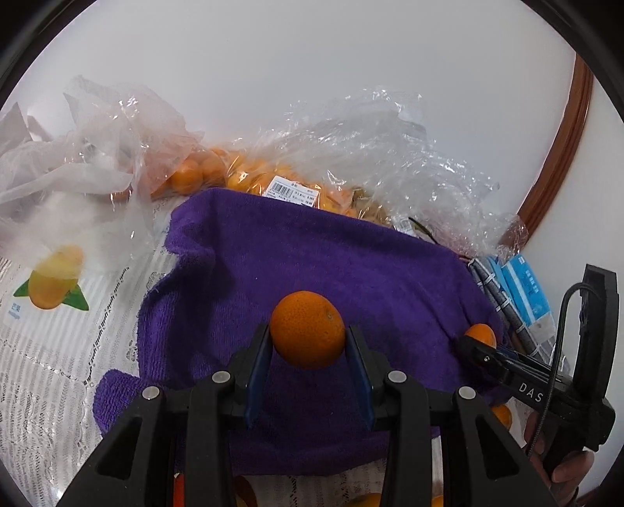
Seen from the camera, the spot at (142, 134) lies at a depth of 11cm.
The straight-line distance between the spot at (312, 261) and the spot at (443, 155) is 35cm.
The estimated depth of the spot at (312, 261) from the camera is 23cm.
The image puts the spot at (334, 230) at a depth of 25cm.
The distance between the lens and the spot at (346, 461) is 9cm.
